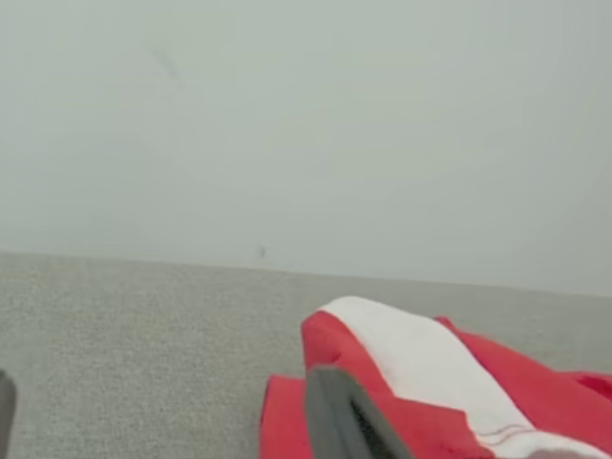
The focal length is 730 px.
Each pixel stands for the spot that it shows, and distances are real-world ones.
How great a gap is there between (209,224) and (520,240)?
0.337 m

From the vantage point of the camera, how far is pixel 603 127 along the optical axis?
0.808m

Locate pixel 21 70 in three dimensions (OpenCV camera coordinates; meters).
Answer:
(-0.238, -0.136, 0.596)

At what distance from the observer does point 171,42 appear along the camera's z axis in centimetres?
63.2

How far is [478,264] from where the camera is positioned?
33.17 inches

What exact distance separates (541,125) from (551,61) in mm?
62

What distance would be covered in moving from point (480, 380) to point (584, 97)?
60.9cm

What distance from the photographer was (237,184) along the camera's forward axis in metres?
0.709

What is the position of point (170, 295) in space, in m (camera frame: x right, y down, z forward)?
(-0.072, 0.035, 0.384)

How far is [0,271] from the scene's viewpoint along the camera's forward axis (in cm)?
36.7

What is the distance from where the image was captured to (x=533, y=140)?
79.1 centimetres

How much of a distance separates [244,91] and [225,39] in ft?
0.164

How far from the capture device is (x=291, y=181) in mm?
727

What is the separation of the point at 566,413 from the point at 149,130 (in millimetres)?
496

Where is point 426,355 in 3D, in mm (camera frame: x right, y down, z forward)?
(37, 41, 248)

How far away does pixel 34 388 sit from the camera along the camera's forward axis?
27.7cm

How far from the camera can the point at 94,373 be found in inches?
11.71

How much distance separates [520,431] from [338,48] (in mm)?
521
